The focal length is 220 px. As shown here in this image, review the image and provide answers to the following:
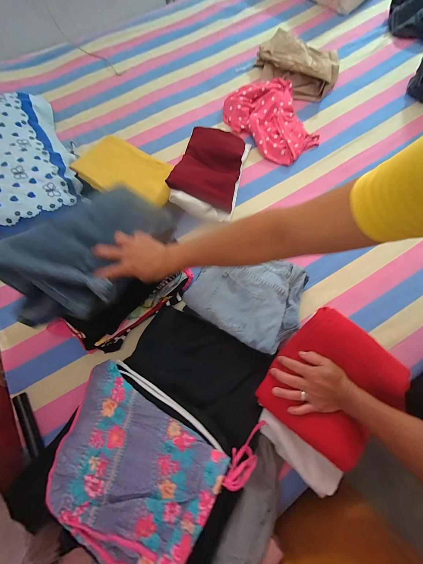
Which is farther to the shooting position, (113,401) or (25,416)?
(25,416)

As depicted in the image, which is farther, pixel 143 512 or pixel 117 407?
pixel 117 407

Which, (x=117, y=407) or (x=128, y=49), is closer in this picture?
(x=117, y=407)

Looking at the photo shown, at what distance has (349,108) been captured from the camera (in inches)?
30.22

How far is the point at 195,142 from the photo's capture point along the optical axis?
702mm

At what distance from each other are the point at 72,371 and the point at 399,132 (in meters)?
1.169

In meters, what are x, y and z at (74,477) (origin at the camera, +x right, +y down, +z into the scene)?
(-0.230, 0.328, 0.366)

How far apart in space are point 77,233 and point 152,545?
19.47 inches

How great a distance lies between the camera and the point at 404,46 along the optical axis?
81.0 centimetres

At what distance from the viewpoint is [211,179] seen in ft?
2.051

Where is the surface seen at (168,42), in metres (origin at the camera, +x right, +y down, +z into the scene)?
(-0.176, -0.980, 0.892)

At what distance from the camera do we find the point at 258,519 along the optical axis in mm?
377

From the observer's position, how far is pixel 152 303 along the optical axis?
1.747 ft

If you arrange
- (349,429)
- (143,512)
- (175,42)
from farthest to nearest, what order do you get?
(175,42), (349,429), (143,512)

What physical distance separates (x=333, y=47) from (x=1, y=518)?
160.8 cm

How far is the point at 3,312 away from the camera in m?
0.544

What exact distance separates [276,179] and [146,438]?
745 millimetres

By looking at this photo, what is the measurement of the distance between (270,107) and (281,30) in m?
0.392

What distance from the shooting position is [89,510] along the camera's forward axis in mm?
348

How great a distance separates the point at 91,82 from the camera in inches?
31.92

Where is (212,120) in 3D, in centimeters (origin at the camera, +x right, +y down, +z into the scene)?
(0.5, -57.8, 77.9)

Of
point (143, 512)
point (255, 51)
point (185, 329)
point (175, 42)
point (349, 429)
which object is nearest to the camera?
point (143, 512)

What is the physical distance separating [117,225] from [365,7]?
51.63 inches
